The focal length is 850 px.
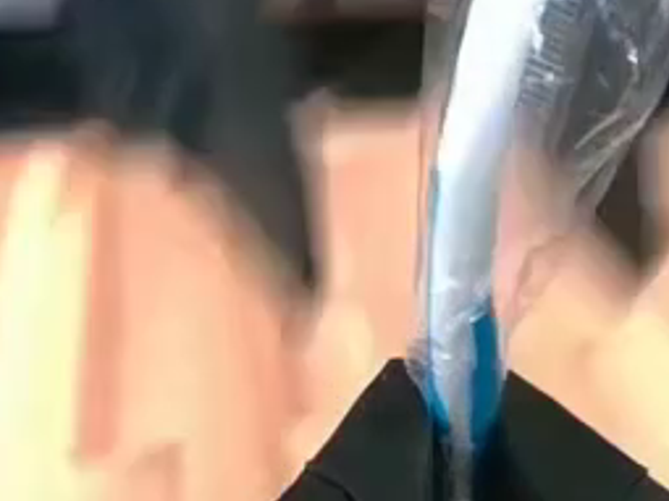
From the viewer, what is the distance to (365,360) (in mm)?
382

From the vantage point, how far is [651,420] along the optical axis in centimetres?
34.2

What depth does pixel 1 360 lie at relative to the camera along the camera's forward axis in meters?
0.40

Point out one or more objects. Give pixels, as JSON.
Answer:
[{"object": "wrapped toothbrush", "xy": [536, 85]}]

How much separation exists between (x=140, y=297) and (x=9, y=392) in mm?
76

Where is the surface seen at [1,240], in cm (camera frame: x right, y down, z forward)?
(-18.1, -0.6, 47.0)

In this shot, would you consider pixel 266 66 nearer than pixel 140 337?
Yes

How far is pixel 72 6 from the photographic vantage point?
0.14 m

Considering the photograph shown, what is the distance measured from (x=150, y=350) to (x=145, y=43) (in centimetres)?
27.6

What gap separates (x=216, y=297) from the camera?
421 millimetres

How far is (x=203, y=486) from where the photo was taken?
1.099ft

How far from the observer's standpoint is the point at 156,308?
419mm

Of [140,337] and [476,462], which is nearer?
[476,462]

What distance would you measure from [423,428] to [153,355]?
32.4 cm

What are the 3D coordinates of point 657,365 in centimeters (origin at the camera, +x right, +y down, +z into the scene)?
(14.1, 5.0, 36.5)

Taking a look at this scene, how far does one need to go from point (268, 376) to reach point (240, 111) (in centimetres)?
28.3

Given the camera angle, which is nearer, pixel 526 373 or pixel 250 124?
pixel 250 124

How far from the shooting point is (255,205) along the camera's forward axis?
0.332 feet
